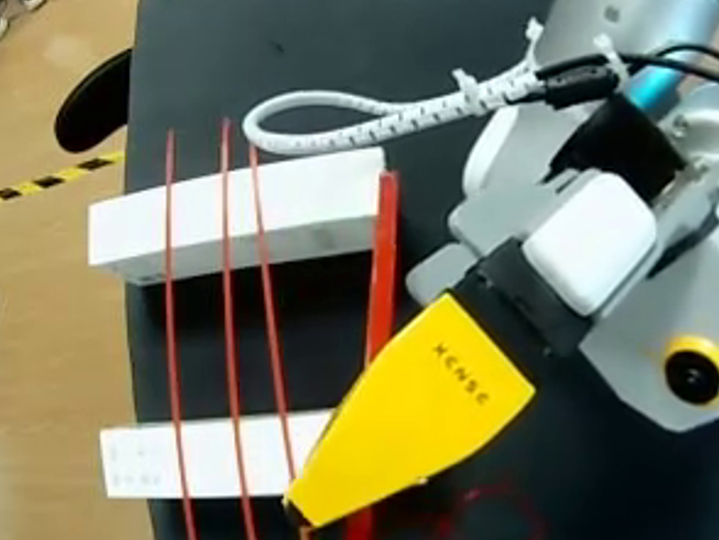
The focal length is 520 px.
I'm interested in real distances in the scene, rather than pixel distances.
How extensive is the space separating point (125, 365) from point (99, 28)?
1242 millimetres

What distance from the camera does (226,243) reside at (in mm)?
430

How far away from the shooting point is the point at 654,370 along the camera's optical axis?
158 millimetres

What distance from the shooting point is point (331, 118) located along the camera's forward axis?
56.6cm

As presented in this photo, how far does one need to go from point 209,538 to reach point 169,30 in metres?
0.638

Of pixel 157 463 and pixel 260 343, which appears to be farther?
pixel 260 343

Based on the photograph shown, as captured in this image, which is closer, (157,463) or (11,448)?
(157,463)

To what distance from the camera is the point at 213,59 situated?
0.601 meters

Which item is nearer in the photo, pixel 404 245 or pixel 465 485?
pixel 465 485

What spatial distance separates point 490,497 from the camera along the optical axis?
469 mm

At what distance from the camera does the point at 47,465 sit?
126.5 centimetres

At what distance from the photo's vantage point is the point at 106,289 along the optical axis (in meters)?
1.365

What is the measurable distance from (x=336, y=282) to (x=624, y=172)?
0.383 m

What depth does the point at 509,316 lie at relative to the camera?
10.0 centimetres

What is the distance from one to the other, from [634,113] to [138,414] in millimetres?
531

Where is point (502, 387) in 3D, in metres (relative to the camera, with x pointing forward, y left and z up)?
(0.095, -0.028, -0.022)

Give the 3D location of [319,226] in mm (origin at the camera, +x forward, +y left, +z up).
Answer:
(435, 34, 37)

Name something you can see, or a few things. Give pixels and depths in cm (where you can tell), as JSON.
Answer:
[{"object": "white blocks", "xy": [321, 199], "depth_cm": 43.1}, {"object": "red tie", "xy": [385, 260]}]
